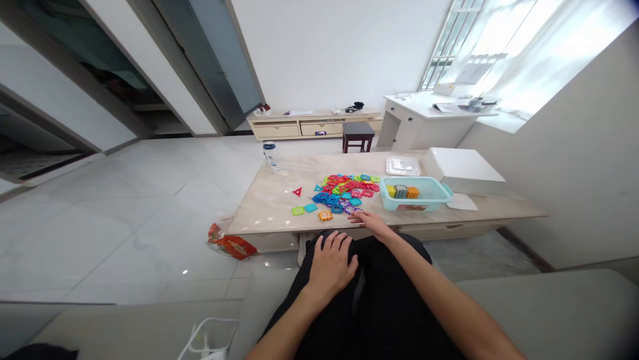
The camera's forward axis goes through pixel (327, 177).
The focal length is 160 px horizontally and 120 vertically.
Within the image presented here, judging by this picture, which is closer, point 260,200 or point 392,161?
point 260,200

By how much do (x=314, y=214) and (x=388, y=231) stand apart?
334 millimetres

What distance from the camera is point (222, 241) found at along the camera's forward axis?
787 mm

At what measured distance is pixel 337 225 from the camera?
0.637 meters

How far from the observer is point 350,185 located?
2.662 feet

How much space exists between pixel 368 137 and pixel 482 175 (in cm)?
95.4

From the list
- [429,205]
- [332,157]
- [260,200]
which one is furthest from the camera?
[332,157]

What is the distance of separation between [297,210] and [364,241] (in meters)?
0.321

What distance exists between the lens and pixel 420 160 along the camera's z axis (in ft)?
3.217

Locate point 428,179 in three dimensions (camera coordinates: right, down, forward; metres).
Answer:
(0.461, 0.013, 0.724)

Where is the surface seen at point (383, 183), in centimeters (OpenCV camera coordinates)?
(24.0, 3.7, 67.9)

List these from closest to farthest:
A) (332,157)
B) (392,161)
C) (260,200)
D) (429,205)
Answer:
(429,205)
(260,200)
(392,161)
(332,157)

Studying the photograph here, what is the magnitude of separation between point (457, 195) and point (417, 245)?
0.422 m

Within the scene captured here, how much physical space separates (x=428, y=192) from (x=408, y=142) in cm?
73.0

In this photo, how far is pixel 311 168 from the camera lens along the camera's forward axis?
990mm

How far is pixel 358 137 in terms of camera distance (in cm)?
148.0

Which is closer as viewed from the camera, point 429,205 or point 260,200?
point 429,205

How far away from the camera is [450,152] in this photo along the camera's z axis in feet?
2.810

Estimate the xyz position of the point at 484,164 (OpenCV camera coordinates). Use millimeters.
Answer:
(759, -79, 763)

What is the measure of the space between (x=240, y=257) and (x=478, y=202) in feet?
4.282

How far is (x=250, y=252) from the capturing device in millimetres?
923

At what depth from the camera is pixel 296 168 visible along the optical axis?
986 millimetres
